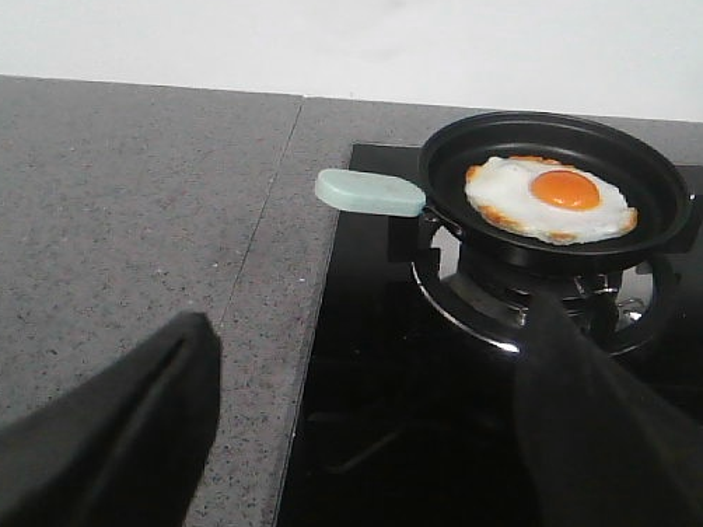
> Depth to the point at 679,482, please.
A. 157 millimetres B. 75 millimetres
B
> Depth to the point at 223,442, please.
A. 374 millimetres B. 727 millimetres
A
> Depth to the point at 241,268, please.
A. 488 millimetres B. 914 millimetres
A
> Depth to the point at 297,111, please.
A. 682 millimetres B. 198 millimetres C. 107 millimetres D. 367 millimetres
A
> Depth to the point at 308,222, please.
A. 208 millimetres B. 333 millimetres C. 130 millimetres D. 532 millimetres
D
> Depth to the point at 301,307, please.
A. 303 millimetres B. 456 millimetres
B
